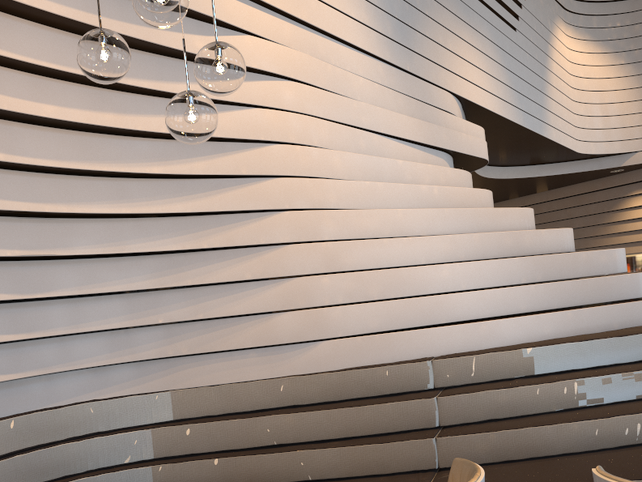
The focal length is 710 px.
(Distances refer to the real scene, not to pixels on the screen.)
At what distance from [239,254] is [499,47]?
4676mm

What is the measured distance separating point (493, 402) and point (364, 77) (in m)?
2.25

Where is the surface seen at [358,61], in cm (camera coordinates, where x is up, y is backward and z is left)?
(115, -472, -24)

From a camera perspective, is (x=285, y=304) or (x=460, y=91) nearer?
(x=285, y=304)

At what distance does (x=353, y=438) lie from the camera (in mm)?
3721

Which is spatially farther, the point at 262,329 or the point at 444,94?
the point at 444,94

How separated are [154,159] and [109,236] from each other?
421 millimetres

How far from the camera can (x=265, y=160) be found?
12.5ft

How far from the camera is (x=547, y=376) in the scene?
4.07 metres

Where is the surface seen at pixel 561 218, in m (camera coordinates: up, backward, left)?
(0.38, -12.64, -4.18)

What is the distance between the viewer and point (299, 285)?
152 inches

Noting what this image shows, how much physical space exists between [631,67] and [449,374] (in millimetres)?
8206

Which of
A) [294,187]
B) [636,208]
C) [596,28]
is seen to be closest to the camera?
[294,187]

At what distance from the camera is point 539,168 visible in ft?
35.1

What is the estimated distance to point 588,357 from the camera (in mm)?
4157

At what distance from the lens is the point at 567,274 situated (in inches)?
187

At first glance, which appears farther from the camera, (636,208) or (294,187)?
(636,208)

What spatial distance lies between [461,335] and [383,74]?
195 centimetres

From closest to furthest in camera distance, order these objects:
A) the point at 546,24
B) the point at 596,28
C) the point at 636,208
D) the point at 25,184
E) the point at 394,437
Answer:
the point at 25,184 < the point at 394,437 < the point at 546,24 < the point at 596,28 < the point at 636,208

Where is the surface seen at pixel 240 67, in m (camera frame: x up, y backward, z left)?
(0.54, -2.30, 0.25)

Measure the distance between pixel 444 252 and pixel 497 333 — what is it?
590 millimetres

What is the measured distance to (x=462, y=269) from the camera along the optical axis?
14.3 feet

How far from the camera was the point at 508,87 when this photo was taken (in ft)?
24.6
